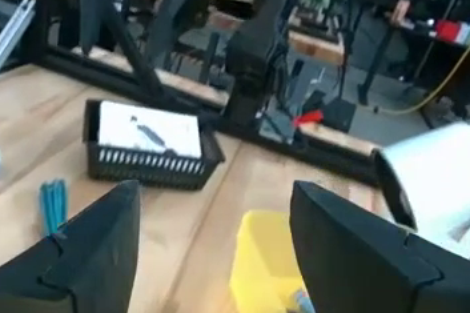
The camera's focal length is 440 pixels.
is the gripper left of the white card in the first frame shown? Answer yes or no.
No

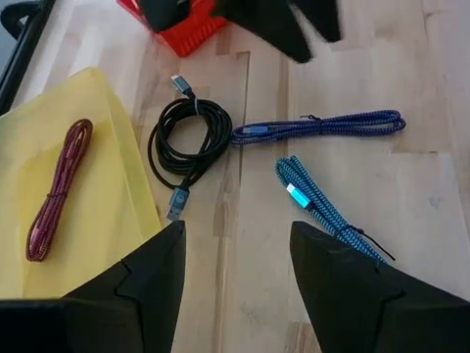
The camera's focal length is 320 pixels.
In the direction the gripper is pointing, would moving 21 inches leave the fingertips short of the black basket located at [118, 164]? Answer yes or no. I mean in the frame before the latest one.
No

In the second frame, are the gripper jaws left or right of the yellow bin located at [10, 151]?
Right

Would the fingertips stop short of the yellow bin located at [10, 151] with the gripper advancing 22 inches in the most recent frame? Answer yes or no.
No

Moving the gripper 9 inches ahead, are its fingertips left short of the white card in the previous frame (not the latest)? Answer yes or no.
Yes

